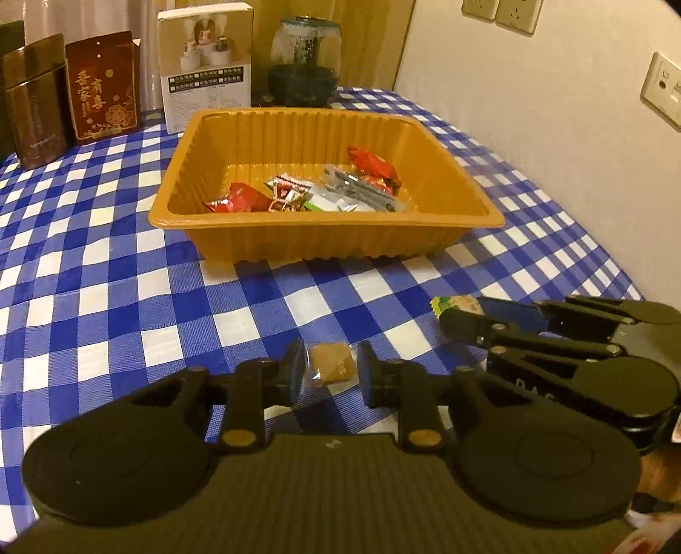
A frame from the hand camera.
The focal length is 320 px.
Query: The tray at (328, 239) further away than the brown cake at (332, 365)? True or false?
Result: true
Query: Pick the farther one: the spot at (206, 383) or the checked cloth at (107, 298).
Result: the checked cloth at (107, 298)
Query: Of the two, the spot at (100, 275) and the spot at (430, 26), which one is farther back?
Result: the spot at (430, 26)
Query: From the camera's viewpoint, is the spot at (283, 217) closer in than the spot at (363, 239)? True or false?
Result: true
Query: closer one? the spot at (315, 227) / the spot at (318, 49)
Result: the spot at (315, 227)
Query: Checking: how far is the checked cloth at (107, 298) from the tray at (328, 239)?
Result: 18.2 centimetres
